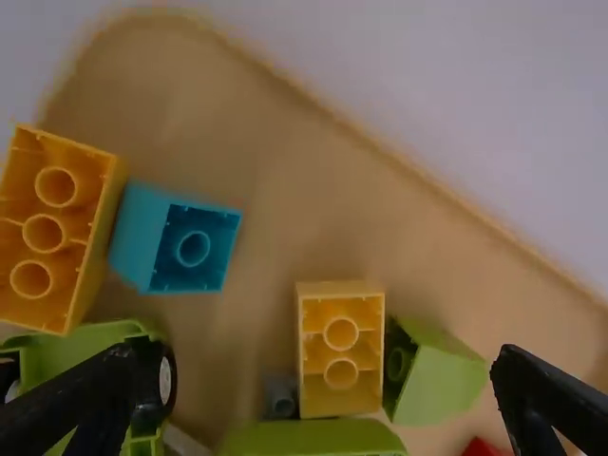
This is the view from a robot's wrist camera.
The green block at (443, 379) lies at roughly 0.137 meters from the camera.
The distance between the lens and the small yellow block at (342, 318) is 0.138 meters.
Measured from the camera, the farther of the spot at pixel (496, 264) and the spot at pixel (137, 47) is the spot at pixel (496, 264).
The spot at pixel (269, 232) appears at a camera distance of 0.153 meters.
Seen from the camera, the spot at pixel (228, 41) lies at a depth of 0.138 meters.
The distance between the lens and the spot at pixel (151, 180) is 0.145 meters.
